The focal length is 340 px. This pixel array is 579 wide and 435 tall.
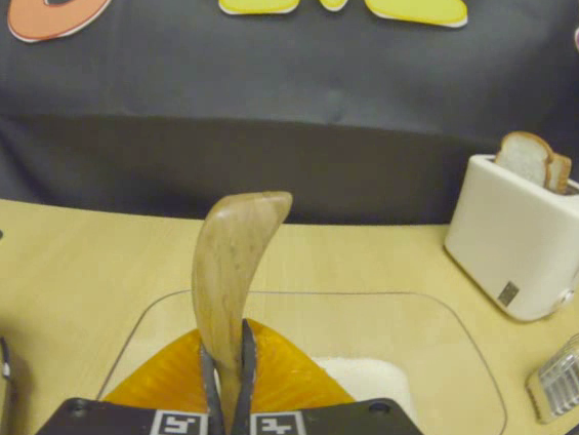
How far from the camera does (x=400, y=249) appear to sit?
0.48 metres

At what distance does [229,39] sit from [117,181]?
0.34m

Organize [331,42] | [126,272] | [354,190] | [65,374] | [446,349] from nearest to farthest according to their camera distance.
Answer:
[65,374] → [446,349] → [126,272] → [331,42] → [354,190]

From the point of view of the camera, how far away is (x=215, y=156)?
1.677 feet

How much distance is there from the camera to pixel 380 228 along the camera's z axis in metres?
0.55

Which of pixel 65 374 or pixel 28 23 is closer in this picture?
pixel 65 374

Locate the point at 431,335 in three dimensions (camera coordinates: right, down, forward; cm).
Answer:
(15.4, 13.8, 31.1)

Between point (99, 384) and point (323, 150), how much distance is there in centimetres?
43.5

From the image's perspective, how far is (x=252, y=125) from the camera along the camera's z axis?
47.6cm

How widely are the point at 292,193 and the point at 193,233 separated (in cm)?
17.2

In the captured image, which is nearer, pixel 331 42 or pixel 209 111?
pixel 331 42

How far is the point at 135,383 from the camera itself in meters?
0.09

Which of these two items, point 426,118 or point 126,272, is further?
point 426,118

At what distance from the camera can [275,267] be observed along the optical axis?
418mm

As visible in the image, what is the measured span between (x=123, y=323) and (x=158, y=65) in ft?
1.38

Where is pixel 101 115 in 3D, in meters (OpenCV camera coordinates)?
(-0.311, -0.198, 0.484)

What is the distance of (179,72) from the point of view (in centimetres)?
44.6

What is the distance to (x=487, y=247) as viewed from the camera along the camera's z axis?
1.246ft

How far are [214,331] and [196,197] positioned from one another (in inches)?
18.63

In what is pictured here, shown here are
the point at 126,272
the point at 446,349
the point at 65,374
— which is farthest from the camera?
the point at 126,272

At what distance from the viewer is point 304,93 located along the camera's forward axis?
448 mm

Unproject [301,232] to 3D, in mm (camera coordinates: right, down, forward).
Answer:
(20, 25, 515)

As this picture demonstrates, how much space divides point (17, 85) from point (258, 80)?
1.626 feet
